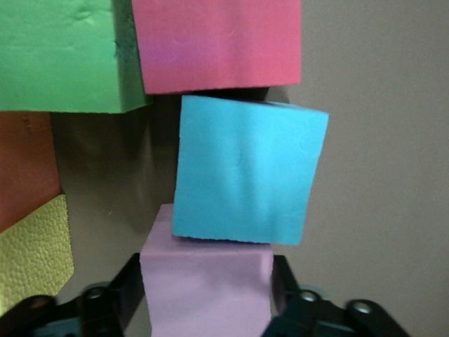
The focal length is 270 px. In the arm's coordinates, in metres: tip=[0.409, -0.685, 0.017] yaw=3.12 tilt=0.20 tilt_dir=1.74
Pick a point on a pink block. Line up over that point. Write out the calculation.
Pink block: at (208, 286)
Where the gripper would land: (209, 274)
Error right in the picture ≈ 0.001 m
Error up in the picture ≈ 0.014 m (measured in the arm's xy plane; from this camera angle, the point appears below the landing spot)
Picture right, in the arm's axes = (cos(yaw), sin(yaw)) = (cos(3.12), sin(3.12)) = (-1.000, 0.022)
Picture up, in the arm's axes = (-sin(yaw), cos(yaw)) = (-0.022, -1.000)
Move = error right * picture right + error up * picture up = 0.001 * (-1.000, 0.022) + 0.014 * (-0.022, -1.000) = (-0.001, -0.014) m
New position = tip + move = (0.409, -0.685) + (-0.001, -0.014) = (0.408, -0.699) m
Length of the move = sqrt((-0.001)^2 + (-0.014)^2) = 0.014 m
Lined up before moving (within 0.02 m)? 0.014 < 0.02, so yes
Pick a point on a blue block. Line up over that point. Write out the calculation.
Blue block: at (250, 154)
Where the gripper would land: (209, 274)
Error right in the picture ≈ 0.020 m
Error up in the picture ≈ 0.080 m
Picture right, in the arm's axes = (cos(yaw), sin(yaw)) = (cos(3.12), sin(3.12)) = (-1.000, 0.022)
Picture up, in the arm's axes = (-sin(yaw), cos(yaw)) = (-0.022, -1.000)
Move = error right * picture right + error up * picture up = 0.020 * (-1.000, 0.022) + 0.080 * (-0.022, -1.000) = (-0.022, -0.080) m
New position = tip + move = (0.409, -0.685) + (-0.022, -0.080) = (0.387, -0.765) m
Length of the move = sqrt((-0.022)^2 + (-0.080)^2) = 0.083 m
Lined up before moving (within 0.02 m)? 0.083 >= 0.02, so no
